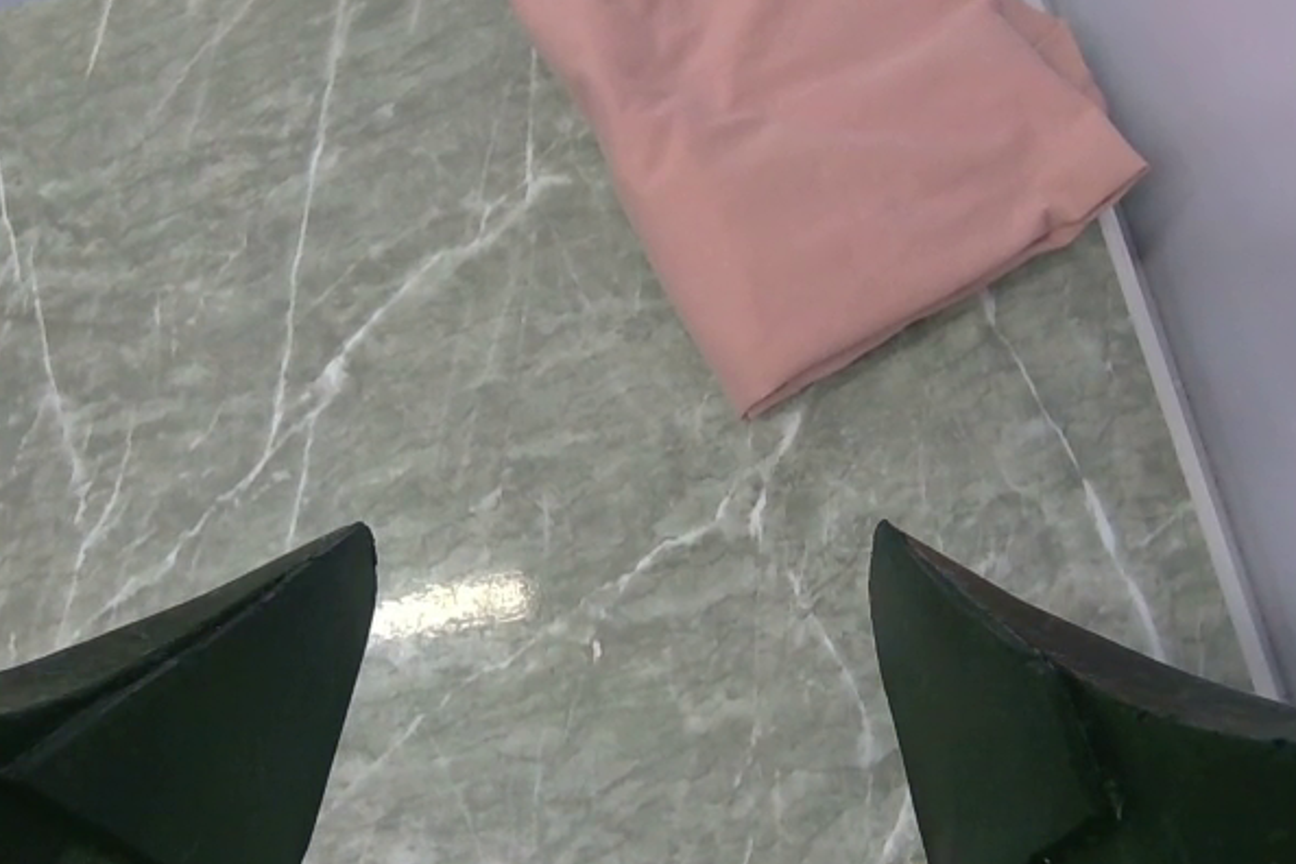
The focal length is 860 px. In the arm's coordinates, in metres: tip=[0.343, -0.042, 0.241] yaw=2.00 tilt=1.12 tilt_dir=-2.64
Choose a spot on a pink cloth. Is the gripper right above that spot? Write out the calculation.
Pink cloth: at (845, 129)
Where the gripper would land: (716, 611)
Offset right in the image ≈ 0.062 m
Offset up in the image ≈ 0.207 m
Image right, in the arm's axes = (cos(yaw), sin(yaw)) = (cos(2.00), sin(2.00)) = (-0.416, 0.909)
Image up, in the arm's axes = (-sin(yaw), cos(yaw)) = (-0.909, -0.416)
Move = offset right × image right + offset up × image up = 0.062 × (-0.416, 0.909) + 0.207 × (-0.909, -0.416) = (-0.214, -0.030) m
Target = tip + move = (0.343, -0.042) + (-0.214, -0.030) = (0.129, -0.072) m
Distance to move = √((-0.214)² + (-0.030)²) = 0.216 m
Lined up (within 0.02 m)? 0.216 ≥ 0.02, so no
